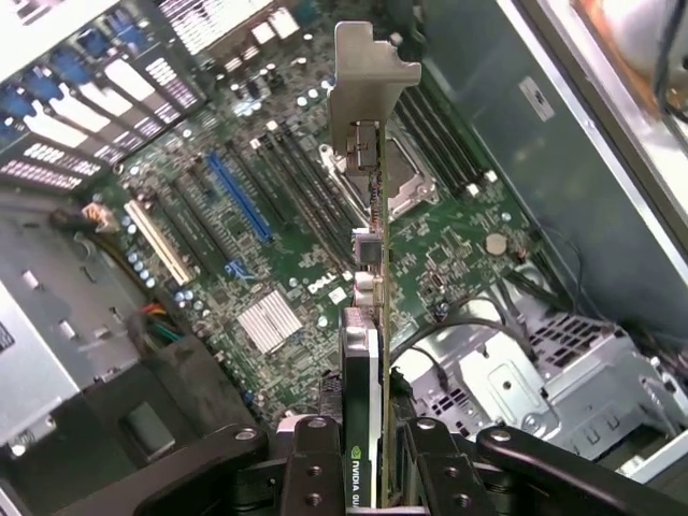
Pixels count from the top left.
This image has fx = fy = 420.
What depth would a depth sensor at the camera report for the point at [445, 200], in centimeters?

Around 38.8 cm

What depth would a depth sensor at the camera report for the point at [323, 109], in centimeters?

Around 38.3 cm

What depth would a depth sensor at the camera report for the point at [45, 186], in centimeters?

Around 33.5 cm

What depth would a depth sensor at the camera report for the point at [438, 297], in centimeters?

Around 39.0 cm

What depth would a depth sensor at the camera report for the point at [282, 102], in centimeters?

Around 38.2 cm

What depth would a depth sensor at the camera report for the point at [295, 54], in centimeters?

Around 38.2 cm

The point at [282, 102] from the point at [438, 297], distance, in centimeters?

Around 22.7 cm

